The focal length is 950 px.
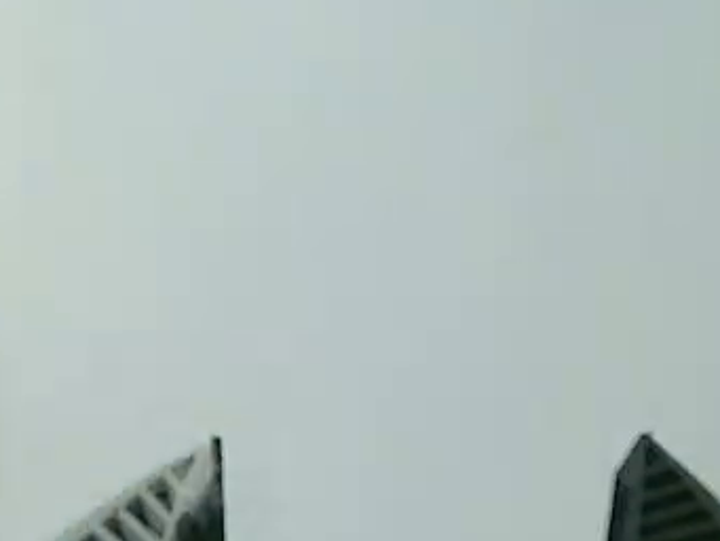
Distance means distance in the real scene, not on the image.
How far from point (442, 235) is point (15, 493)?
0.309 metres

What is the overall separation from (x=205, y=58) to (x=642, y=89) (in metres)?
0.232

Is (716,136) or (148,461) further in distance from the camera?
(148,461)

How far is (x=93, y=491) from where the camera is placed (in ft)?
1.875

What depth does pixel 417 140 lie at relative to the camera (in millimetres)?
513

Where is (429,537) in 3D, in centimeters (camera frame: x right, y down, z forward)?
(3.9, 15.2, 53.8)

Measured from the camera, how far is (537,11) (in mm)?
497

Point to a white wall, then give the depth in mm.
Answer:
[495,108], 505 mm

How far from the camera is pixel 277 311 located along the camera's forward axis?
53.6 centimetres

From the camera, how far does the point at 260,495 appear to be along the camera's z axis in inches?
21.68

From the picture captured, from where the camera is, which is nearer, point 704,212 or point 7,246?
point 704,212

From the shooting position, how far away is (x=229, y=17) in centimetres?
52.2

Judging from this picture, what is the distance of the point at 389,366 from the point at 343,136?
129 mm

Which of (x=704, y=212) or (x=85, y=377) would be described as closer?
(x=704, y=212)

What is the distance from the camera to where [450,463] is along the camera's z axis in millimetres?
533

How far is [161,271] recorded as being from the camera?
0.547 m

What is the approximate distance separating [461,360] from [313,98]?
0.164 metres

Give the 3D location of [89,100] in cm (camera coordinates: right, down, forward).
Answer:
(-15.5, -9.7, 54.3)
